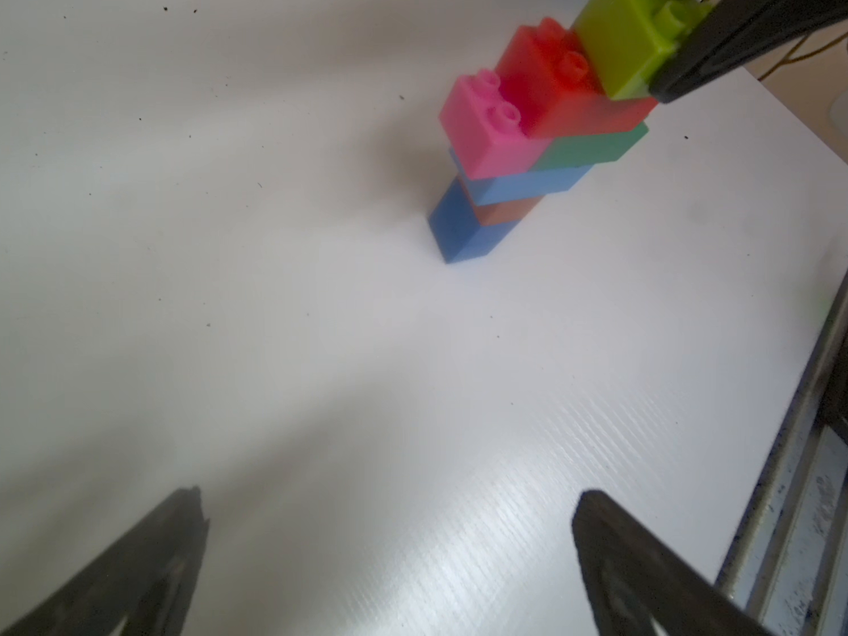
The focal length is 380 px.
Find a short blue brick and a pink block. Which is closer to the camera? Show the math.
Short blue brick: at (465, 239), depth ≈ 20.8 cm
Pink block: at (480, 118), depth ≈ 14.5 cm
Comparison: 14.5 < 20.8
Closer: pink block
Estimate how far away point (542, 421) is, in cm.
20.2
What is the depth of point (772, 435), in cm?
24.2
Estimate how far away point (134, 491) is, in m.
0.146
